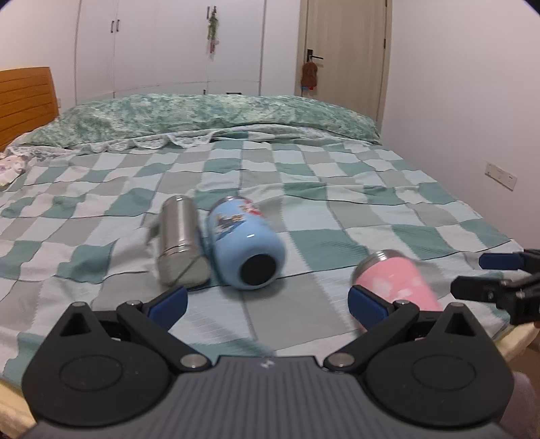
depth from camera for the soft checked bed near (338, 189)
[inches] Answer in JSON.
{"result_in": 21.6}
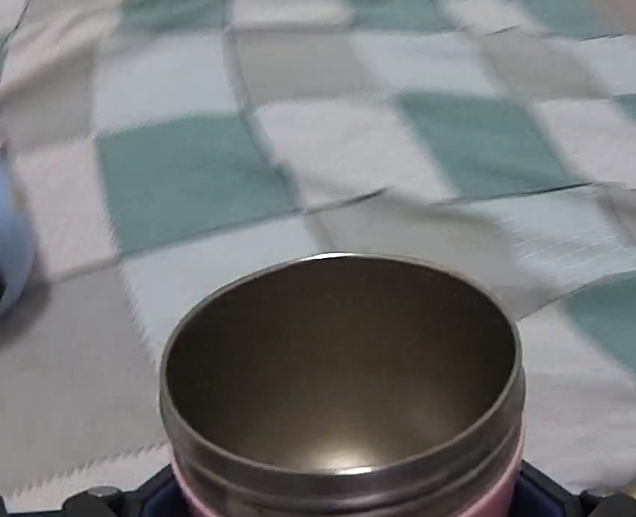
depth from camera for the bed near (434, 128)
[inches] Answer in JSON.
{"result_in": 14.2}
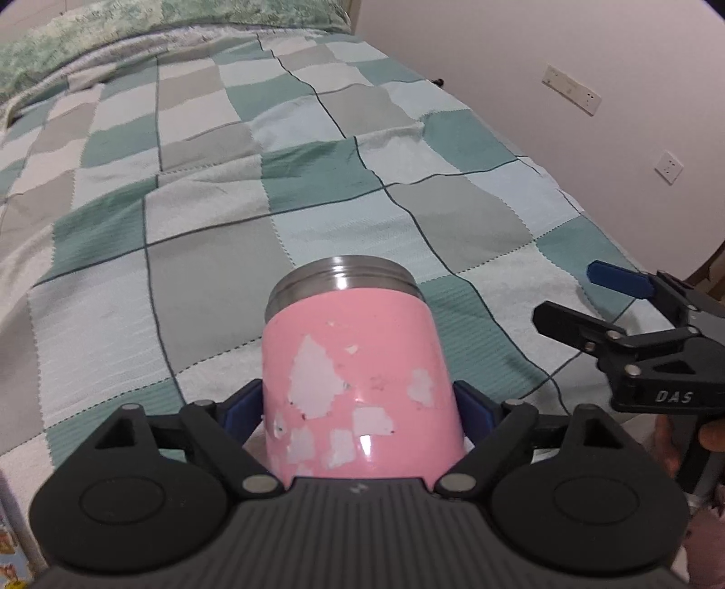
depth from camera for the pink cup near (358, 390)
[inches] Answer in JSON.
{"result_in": 4.1}
